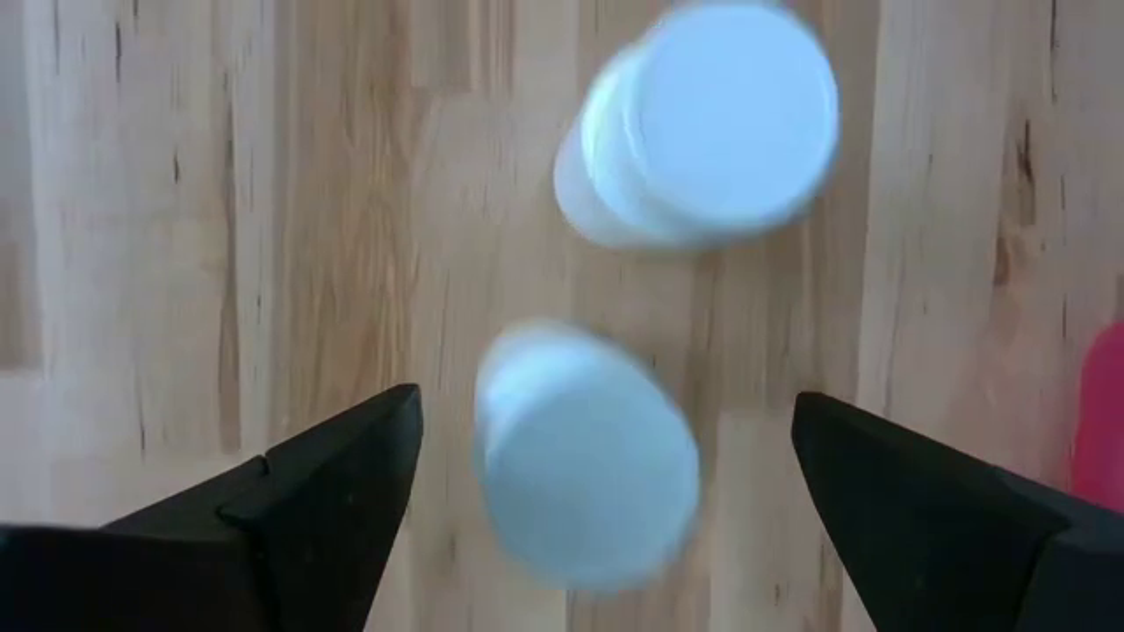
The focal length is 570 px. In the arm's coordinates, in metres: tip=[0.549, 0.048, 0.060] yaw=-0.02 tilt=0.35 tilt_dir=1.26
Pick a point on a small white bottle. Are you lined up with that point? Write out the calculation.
Small white bottle: at (587, 453)
Spot straight below the gripper: (618, 420)
Error right in the image ≈ -0.009 m
Error up in the image ≈ -0.002 m
Image right, in the arm's axes = (cos(yaw), sin(yaw)) = (cos(-0.02), sin(-0.02)) = (1.000, -0.020)
Image up, in the arm's axes = (-sin(yaw), cos(yaw)) = (0.020, 1.000)
Move = error right · image right + error up · image up = -0.009 · (1.000, -0.020) + (-0.002) · (0.020, 1.000) = (-0.009, -0.002) m
Goal = tip + move = (0.549, 0.048) + (-0.009, -0.002) = (0.540, 0.046) m
Length of the move = √((-0.009)² + (-0.002)²) = 0.009 m
Lined up (within 0.02 m)? 0.009 < 0.02, so yes
